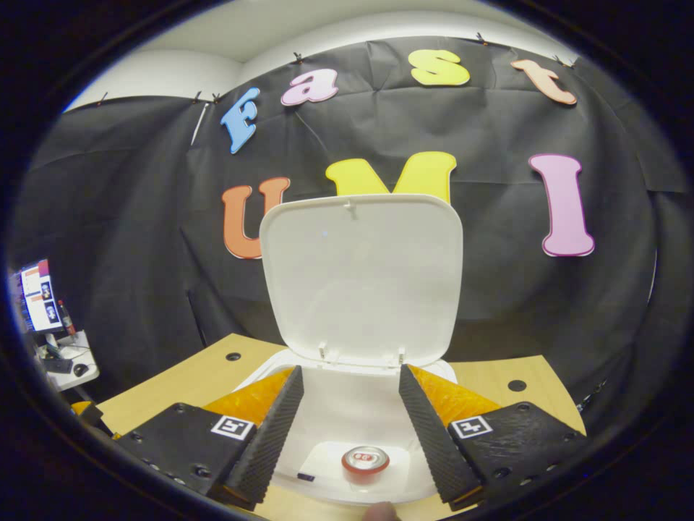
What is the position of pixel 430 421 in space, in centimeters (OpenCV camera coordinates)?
(3.6, 7.9, 7.1)

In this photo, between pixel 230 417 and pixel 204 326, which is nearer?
pixel 230 417

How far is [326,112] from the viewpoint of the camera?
0.599m

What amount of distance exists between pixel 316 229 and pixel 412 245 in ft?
0.288

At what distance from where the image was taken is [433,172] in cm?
51.1

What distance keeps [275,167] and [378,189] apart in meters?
0.373

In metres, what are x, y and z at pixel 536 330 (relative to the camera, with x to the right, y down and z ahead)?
(0.521, 0.213, 0.445)

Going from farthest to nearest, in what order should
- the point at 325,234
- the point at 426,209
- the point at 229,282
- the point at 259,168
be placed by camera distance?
the point at 229,282
the point at 259,168
the point at 325,234
the point at 426,209

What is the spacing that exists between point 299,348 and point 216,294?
757mm

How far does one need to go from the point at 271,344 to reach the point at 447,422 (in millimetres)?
804

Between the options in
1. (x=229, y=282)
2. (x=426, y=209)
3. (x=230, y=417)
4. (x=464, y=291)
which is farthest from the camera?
(x=229, y=282)

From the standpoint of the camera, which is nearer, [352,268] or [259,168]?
[352,268]

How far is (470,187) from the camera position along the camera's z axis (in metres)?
0.479

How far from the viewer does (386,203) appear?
0.188 m

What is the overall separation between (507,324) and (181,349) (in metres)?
1.264

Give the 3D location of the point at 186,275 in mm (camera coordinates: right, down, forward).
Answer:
(-728, 67, 852)

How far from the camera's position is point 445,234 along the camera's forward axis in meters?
0.180

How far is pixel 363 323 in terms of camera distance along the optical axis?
0.222 metres

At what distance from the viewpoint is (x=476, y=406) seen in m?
0.075

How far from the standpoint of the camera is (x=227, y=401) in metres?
0.083

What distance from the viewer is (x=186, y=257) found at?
841 millimetres

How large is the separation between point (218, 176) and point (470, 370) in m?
1.193
